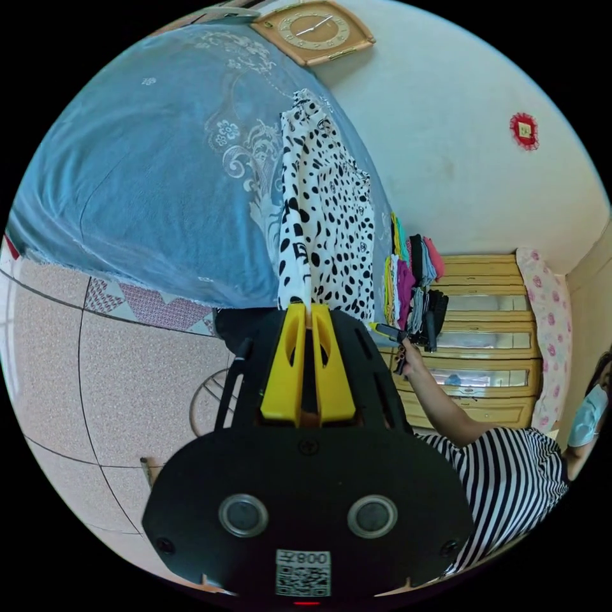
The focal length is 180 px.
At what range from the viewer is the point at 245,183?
243mm

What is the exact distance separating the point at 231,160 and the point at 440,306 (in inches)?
72.05

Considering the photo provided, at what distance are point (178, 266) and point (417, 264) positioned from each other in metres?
1.879

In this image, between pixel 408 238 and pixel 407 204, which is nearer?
pixel 407 204

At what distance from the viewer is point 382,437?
0.048 meters

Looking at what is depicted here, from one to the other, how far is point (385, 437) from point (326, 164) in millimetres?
666

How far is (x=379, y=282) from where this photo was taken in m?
0.957

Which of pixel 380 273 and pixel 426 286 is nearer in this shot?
pixel 380 273

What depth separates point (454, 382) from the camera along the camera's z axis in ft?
5.194

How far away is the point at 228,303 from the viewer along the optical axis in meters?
0.517

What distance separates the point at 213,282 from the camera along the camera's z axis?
10.93 inches

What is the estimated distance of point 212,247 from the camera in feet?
0.739

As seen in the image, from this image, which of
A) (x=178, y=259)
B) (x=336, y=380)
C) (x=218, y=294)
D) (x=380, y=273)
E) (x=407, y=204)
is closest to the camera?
(x=336, y=380)

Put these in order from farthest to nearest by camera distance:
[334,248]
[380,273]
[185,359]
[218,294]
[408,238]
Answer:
1. [408,238]
2. [380,273]
3. [185,359]
4. [334,248]
5. [218,294]

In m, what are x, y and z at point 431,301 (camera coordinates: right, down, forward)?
(1.178, -0.091, 1.480)

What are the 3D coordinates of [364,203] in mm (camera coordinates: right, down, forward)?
(263, -507, 732)

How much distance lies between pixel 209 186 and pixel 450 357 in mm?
2459

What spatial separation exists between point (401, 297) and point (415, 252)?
904 millimetres

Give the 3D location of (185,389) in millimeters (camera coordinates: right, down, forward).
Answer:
(-621, 389, 717)

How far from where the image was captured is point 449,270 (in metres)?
1.847

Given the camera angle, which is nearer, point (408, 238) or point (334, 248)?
point (334, 248)

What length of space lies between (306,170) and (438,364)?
90.71 inches

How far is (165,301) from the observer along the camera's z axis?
647mm
